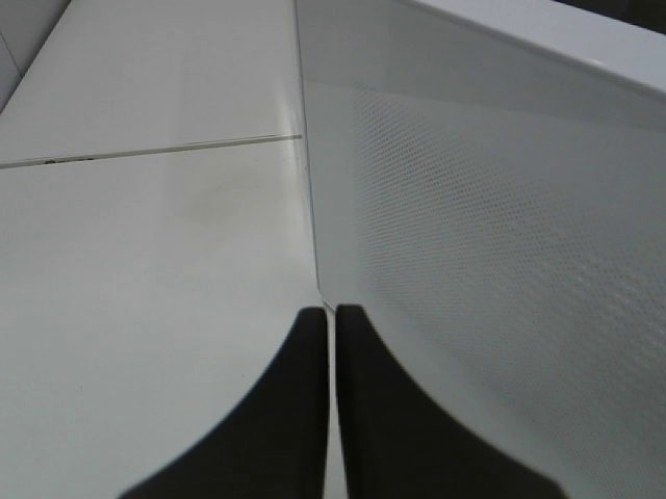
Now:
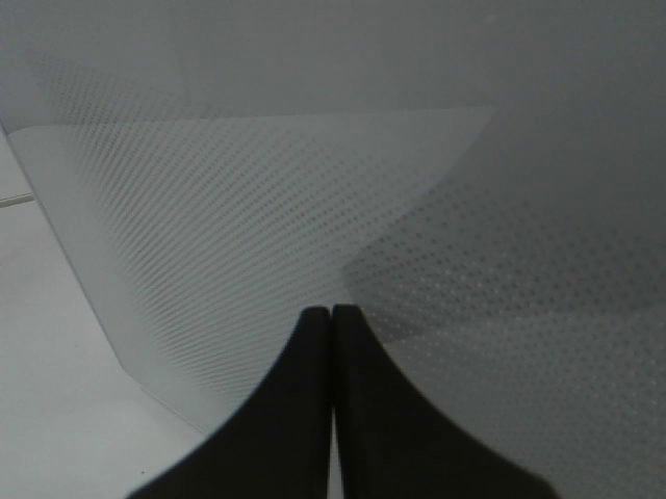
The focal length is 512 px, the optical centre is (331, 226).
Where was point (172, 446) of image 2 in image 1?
hidden
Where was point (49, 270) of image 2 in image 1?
[247, 202]
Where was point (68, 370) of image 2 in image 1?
[269, 280]
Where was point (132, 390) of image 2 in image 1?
[318, 302]
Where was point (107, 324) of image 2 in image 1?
[322, 252]
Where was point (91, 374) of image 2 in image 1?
[286, 286]
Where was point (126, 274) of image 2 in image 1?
[362, 221]
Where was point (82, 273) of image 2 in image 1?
[318, 214]
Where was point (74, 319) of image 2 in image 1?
[270, 243]
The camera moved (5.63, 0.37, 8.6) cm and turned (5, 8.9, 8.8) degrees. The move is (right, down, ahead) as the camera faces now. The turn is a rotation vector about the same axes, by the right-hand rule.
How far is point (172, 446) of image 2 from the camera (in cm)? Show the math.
Match in image 1: hidden, so can't triangulate
Estimated depth ≈ 27.4 cm
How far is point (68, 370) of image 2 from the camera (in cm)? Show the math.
Match in image 1: (269, 280)
Lens distortion: small
Corrected for the turn = (269, 280) rotated by (-5, -8.9, -8.8) degrees = (198, 344)
Parallax in x = 198 − 68 = 130 px
Pixels from centre = 198 − 331 = -133 px
Depth = (focal length × move right − pixels from centre × move ahead) / parallax = (512 × 5.63 − (-133) × 8.6) / 130 = (2882.56 − (-1143.8)) / 130 = 4026.36 / 130 = 31.0 cm
